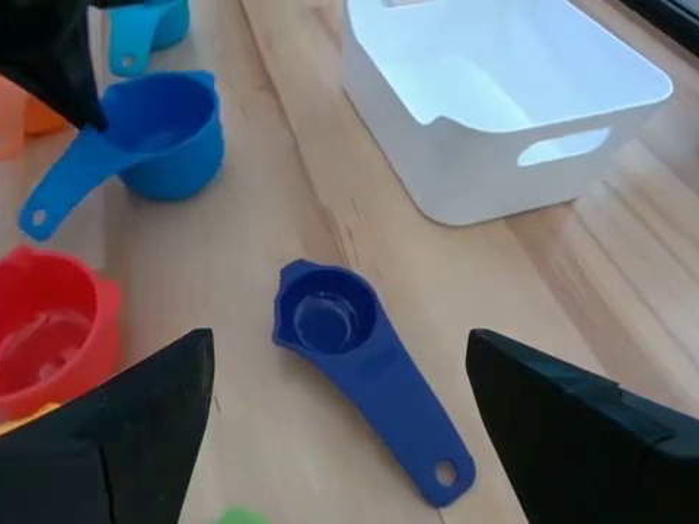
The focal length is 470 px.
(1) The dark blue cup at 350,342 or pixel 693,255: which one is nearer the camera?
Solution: dark blue cup at 350,342
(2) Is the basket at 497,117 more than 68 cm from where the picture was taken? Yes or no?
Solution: no
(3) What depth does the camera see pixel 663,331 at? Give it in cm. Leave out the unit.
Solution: 28
